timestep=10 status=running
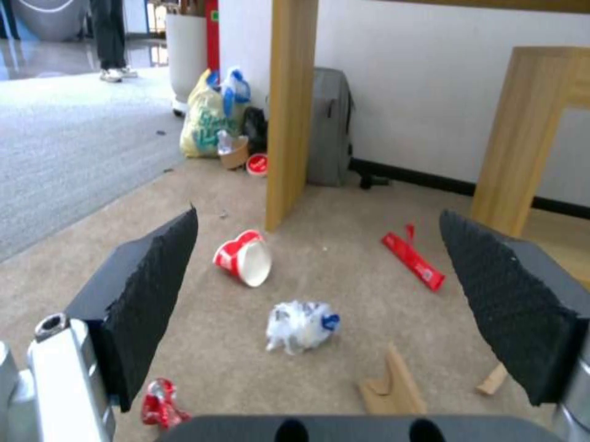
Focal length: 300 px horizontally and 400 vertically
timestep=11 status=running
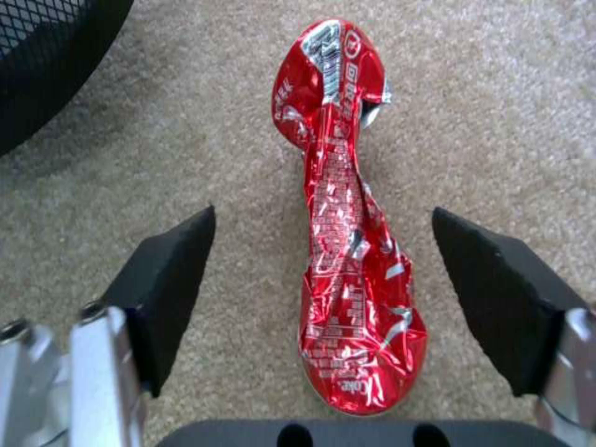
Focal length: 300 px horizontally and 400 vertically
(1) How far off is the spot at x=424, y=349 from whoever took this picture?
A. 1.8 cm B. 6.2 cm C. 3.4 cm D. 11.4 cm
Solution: D
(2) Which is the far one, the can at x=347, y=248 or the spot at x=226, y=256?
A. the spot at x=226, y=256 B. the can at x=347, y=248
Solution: A
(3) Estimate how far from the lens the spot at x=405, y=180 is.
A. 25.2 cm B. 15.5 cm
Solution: B
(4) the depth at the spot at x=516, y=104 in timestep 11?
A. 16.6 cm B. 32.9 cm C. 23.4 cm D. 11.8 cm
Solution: A
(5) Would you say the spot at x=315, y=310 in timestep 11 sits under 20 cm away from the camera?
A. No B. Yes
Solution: B
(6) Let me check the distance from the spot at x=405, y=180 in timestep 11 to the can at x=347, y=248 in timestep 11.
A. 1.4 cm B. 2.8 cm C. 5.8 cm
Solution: C
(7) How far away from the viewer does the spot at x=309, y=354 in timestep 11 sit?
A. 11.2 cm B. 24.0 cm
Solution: A
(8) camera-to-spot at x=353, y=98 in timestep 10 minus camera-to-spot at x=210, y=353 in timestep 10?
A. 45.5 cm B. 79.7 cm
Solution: B
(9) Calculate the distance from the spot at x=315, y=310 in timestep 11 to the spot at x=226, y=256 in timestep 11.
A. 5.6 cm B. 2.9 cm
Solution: A
